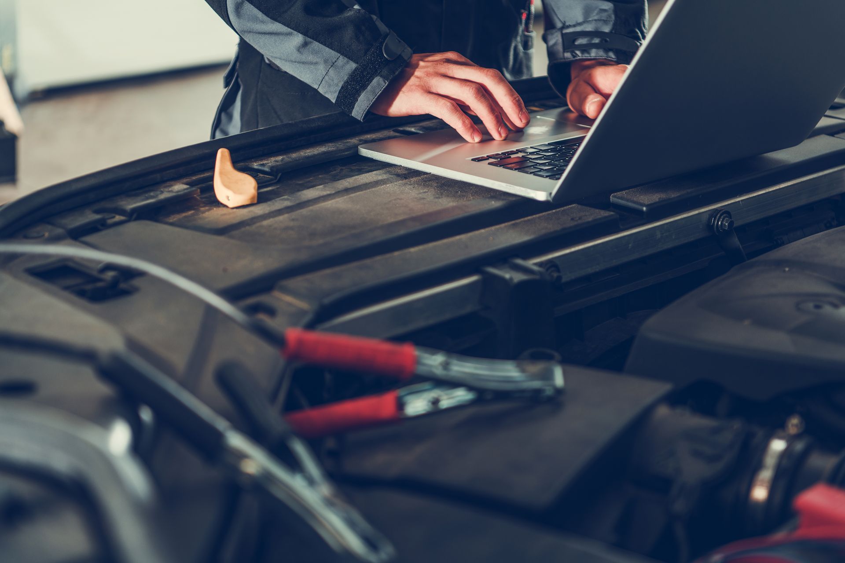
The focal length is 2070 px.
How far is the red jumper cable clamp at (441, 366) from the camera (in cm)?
155.4
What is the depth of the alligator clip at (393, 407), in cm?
155.1
